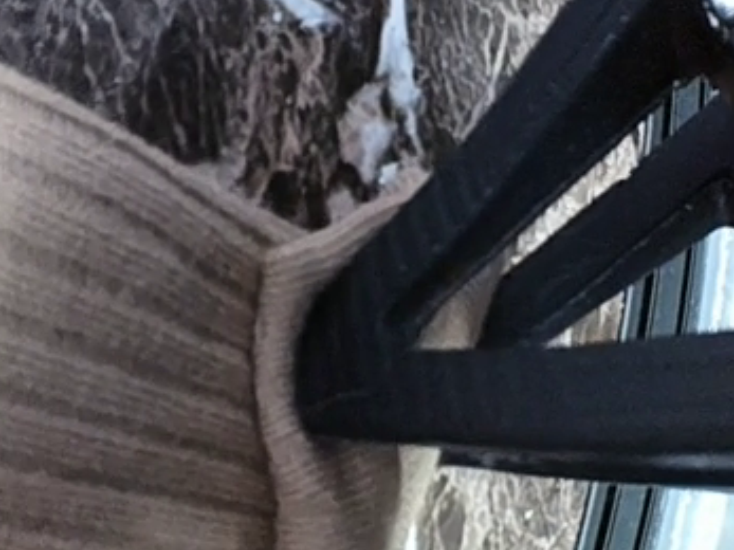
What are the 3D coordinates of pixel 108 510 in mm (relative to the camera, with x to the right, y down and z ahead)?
(-30, 28, 79)

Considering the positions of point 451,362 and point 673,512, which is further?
point 673,512

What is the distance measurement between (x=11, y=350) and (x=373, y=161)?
5.9cm

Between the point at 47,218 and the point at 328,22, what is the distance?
0.163 feet

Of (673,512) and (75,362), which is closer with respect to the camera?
(75,362)

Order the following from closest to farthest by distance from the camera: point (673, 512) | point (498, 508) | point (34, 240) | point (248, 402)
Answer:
point (34, 240) → point (248, 402) → point (498, 508) → point (673, 512)

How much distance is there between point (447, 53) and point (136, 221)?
2.53 inches

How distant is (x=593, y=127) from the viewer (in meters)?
0.075

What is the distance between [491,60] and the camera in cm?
12.9

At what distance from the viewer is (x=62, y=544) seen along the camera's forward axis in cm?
7.4

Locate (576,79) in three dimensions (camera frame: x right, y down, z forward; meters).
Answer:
(0.022, -0.020, 0.071)

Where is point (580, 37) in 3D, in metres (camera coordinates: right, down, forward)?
(0.022, -0.025, 0.071)

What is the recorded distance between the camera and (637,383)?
2.52 inches

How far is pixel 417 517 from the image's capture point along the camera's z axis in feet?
0.394

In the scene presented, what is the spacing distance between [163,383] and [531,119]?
0.170ft

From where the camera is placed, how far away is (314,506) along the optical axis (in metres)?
0.096

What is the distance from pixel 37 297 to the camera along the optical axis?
7.2 centimetres

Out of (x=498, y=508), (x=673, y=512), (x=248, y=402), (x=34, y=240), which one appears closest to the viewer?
(x=34, y=240)

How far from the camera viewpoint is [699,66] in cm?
6.9

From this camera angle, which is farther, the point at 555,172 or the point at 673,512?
the point at 673,512

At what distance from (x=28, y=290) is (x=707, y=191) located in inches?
3.36

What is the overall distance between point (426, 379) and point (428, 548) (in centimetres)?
5.8

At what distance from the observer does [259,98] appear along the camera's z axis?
92mm
